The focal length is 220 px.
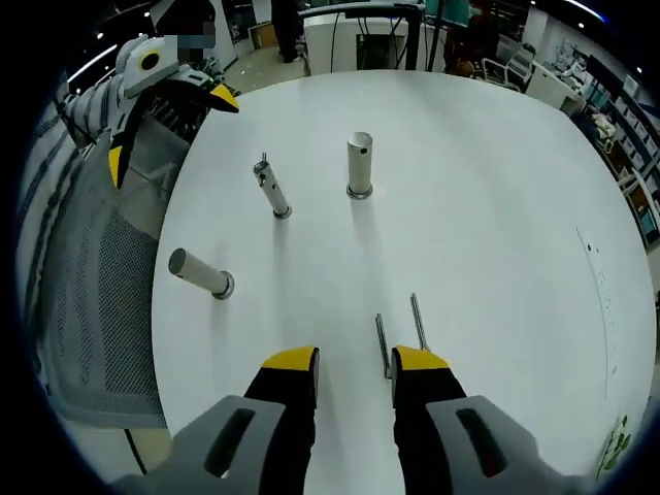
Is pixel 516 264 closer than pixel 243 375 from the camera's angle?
No

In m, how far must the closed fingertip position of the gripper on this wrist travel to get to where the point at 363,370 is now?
0.034

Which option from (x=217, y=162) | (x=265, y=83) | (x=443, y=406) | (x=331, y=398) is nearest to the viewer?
(x=443, y=406)

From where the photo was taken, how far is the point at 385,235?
18.8 cm

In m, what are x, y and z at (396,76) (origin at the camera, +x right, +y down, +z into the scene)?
(0.108, -0.362, 0.332)

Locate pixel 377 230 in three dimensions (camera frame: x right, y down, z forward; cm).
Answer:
(3.0, -2.0, 19.0)

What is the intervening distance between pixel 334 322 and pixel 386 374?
0.186 ft

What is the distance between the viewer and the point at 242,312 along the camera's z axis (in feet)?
0.545

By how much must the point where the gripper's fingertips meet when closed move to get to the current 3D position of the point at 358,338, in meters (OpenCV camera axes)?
(0.007, 0.003, 0.029)

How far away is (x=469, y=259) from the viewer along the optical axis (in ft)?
0.572

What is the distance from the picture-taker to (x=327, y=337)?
0.512 ft

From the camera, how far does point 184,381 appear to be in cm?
13.9

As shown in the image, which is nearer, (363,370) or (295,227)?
(363,370)

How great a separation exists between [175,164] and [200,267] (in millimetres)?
271

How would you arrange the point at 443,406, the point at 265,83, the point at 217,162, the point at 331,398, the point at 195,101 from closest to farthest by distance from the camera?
the point at 443,406
the point at 331,398
the point at 195,101
the point at 217,162
the point at 265,83

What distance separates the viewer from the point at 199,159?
258 mm

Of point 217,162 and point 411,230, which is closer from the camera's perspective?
point 411,230

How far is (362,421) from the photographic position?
0.128m

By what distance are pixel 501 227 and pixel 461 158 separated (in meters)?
0.101

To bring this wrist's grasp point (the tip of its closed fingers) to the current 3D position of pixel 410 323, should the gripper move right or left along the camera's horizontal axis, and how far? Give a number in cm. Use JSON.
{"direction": "right", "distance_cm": 4.8}

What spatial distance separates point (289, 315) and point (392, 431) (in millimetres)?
126

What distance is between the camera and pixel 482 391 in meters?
0.127

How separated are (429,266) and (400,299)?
0.126 feet

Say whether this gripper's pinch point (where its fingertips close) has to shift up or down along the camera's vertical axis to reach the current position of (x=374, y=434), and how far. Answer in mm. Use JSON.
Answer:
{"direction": "down", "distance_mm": 76}

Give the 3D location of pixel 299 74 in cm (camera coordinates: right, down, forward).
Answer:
(-54.7, -219.7, 198.9)

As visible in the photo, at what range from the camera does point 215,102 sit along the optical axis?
171 mm

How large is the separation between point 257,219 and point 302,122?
0.167m
